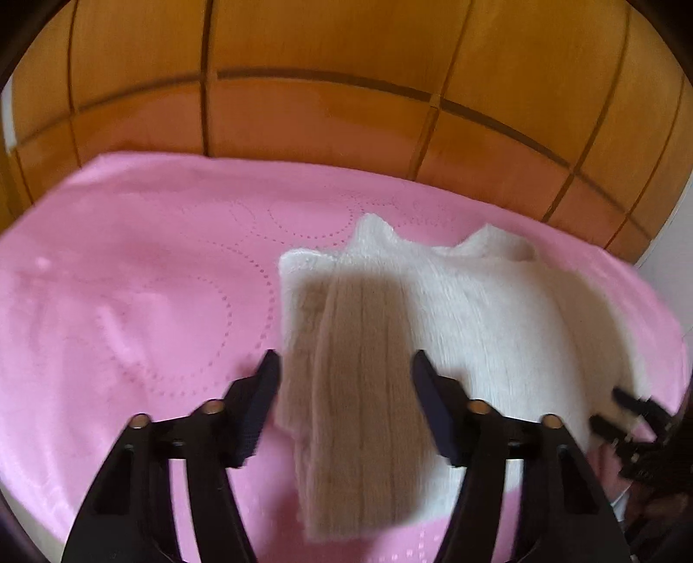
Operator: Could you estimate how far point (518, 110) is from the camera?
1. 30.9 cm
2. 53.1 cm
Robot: 1
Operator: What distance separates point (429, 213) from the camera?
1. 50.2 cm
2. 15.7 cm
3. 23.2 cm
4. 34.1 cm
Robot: 4
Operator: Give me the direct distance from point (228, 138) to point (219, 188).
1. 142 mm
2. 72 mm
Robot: 1
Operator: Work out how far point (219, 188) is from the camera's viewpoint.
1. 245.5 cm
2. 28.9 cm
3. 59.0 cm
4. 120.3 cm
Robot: 2
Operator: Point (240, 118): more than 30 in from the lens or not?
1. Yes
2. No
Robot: 2
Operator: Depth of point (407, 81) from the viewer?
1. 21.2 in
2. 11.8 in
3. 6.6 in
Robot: 2
